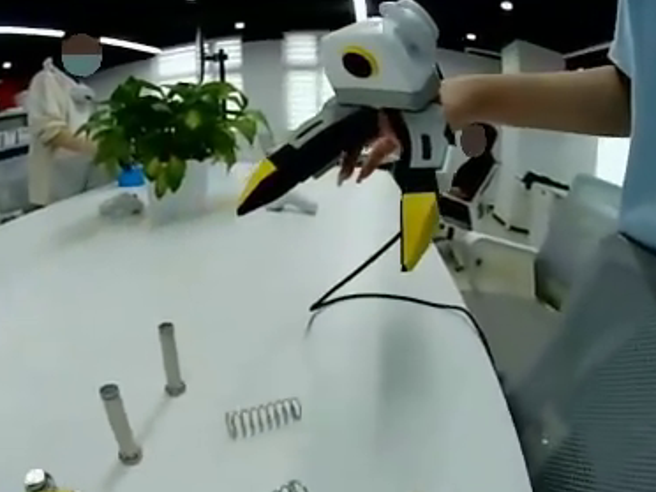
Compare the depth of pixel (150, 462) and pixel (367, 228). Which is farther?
pixel (367, 228)

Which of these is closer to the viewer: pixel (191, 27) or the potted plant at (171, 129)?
the potted plant at (171, 129)

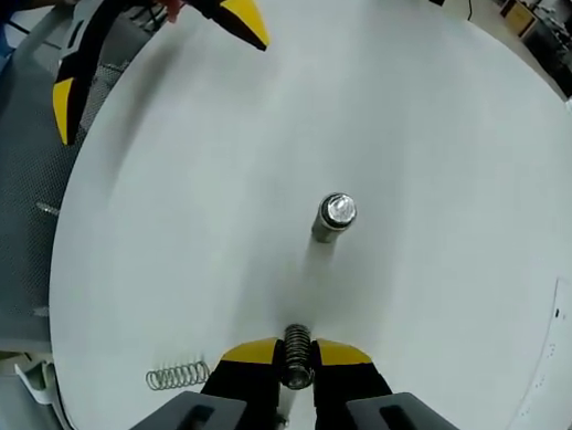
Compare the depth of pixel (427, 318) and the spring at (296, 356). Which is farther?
pixel (427, 318)

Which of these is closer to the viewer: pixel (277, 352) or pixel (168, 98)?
pixel (277, 352)

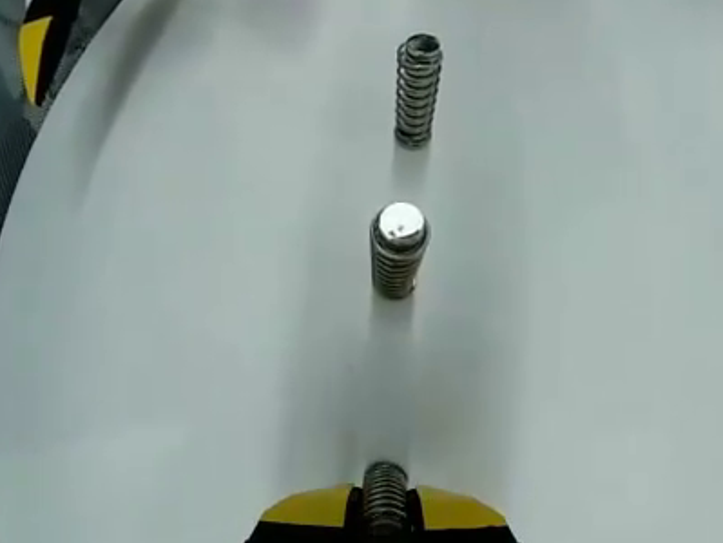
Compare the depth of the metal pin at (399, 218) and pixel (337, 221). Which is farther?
pixel (337, 221)

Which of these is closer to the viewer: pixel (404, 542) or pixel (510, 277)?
pixel (404, 542)

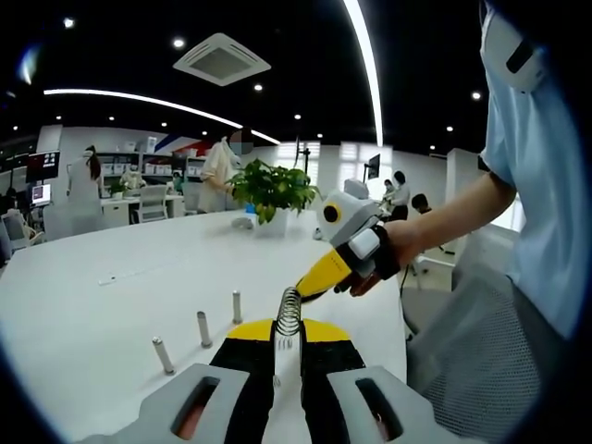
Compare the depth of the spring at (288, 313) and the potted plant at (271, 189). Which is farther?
the potted plant

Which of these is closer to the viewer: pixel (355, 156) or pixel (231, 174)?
pixel (231, 174)

